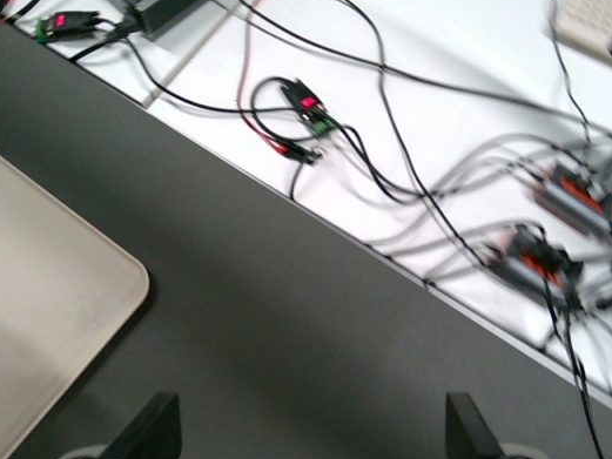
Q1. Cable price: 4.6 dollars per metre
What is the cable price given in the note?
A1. 4.6 dollars per metre

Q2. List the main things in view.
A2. cables, small electronic devices, dark surface, white surface, pale flat object, gripper fingers

Q3. Distance of the tray @ (26, 317) relative to the tabletop @ (309, 339)?
A3. About 12.3in

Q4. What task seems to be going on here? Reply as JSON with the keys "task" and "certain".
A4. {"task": "unclear; the gripper is open above a dark surface and holds nothing", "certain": false}

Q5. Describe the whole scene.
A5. A dark grey surface runs diagonally across the view, with part of a pale, round-cornered flat object on the left. Beyond it is a white surface covered in loose cables and small electronic devices, some with red lights or orange parts. Two dark gripper fingers show at the bottom edge.

